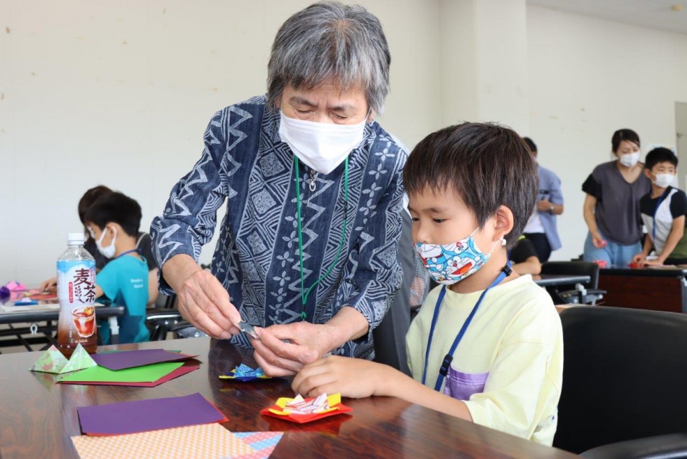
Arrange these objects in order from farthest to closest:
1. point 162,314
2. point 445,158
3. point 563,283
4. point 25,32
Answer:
point 25,32 → point 563,283 → point 162,314 → point 445,158

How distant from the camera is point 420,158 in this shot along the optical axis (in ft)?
3.70

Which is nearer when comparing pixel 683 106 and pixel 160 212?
pixel 160 212

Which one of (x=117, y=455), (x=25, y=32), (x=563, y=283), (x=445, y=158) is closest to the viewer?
(x=117, y=455)

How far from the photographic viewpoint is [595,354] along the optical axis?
3.74 feet

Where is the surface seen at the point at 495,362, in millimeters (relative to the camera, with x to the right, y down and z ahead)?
(223, 195, 971)

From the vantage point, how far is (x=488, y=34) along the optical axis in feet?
20.4

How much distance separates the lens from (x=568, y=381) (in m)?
1.17

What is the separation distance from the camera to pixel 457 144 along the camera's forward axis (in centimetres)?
111

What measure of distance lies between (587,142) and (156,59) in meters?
5.20

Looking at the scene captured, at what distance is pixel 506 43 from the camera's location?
630 centimetres

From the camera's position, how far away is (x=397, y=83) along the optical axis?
6.49 m

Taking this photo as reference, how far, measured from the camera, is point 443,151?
1.11 m

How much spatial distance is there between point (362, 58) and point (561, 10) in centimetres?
745

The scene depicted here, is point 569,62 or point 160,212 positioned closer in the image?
point 160,212

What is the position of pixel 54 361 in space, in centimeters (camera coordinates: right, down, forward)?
(-48, 22, 109)

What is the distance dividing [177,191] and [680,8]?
8153 mm

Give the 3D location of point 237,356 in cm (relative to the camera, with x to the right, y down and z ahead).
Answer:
(-19, 23, 119)

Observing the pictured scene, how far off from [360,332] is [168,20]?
4.70 m

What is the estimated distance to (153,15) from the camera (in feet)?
17.0

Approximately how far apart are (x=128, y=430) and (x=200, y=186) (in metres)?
0.60

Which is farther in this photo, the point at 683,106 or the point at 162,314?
the point at 683,106

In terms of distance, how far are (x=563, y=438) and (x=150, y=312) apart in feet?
7.19
